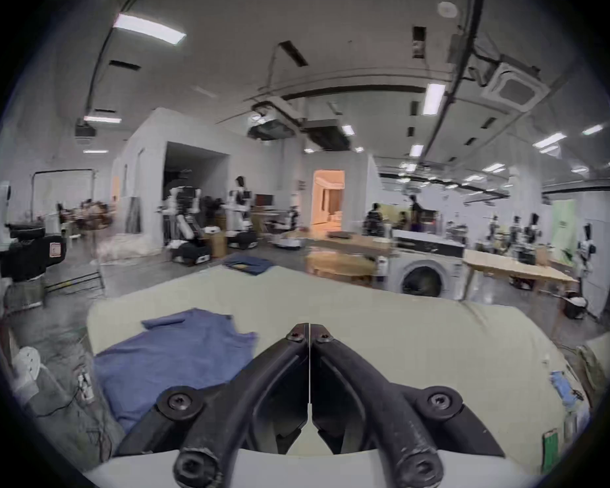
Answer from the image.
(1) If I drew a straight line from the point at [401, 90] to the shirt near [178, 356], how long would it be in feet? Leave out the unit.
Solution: 15.2
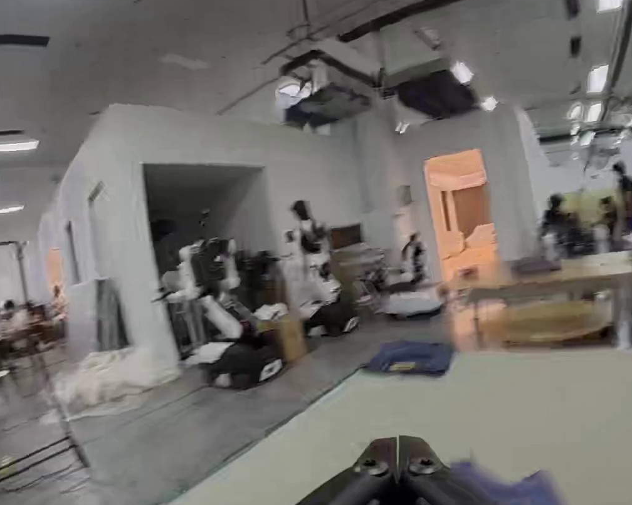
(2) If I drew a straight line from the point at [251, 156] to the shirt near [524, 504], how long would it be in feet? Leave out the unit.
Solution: 16.7
